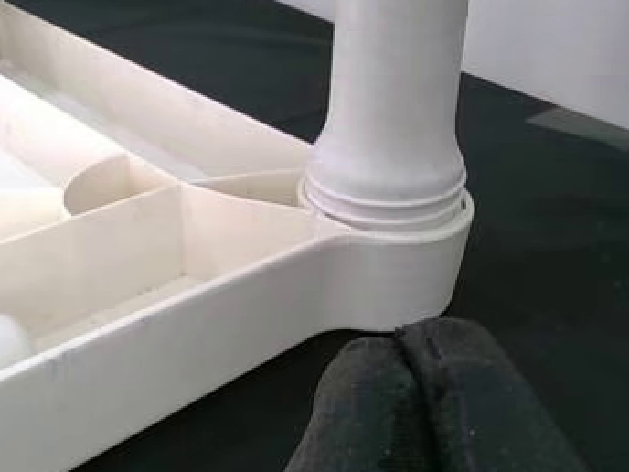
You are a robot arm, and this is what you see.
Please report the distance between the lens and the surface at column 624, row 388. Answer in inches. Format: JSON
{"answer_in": 9.1}
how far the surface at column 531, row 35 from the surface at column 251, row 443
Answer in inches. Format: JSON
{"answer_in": 13.6}
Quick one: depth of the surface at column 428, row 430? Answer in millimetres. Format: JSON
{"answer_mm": 72}
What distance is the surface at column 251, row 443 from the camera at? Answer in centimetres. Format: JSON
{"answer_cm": 20.1}
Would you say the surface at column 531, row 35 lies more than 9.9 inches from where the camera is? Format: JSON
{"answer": true}
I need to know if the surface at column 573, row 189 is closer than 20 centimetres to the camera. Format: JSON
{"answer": false}
